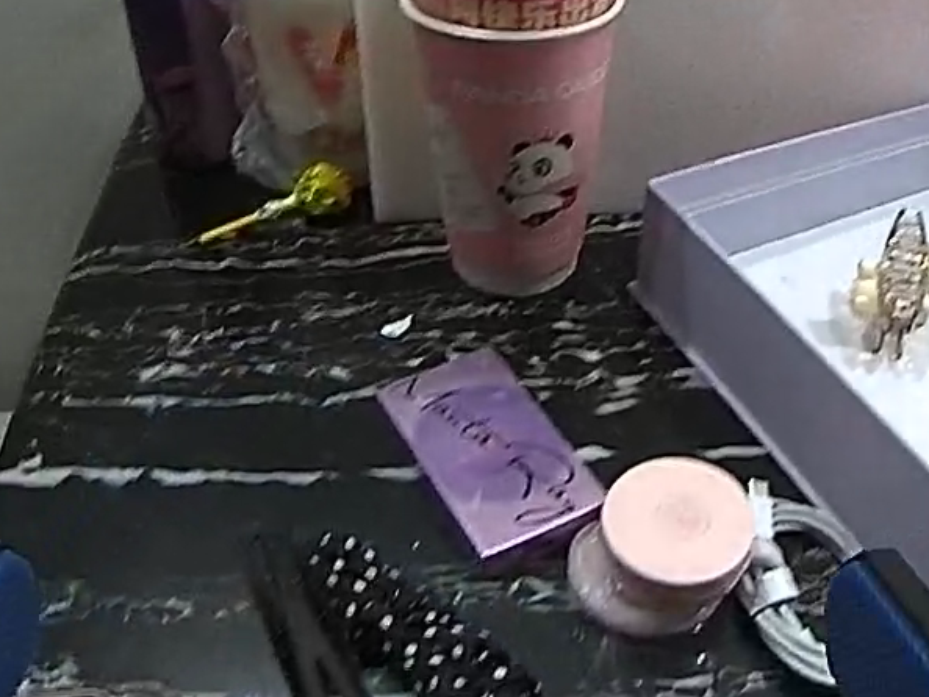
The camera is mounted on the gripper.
The width across the lilac box at pixel <501, 466> works out to 0.049 meters.
Comparing the lilac box at pixel <501, 466> and the pink round compact, the more distant object is the lilac box.
Between the pink round compact at pixel <665, 550> and the lilac box at pixel <501, 466>, the distance is 0.072 meters.
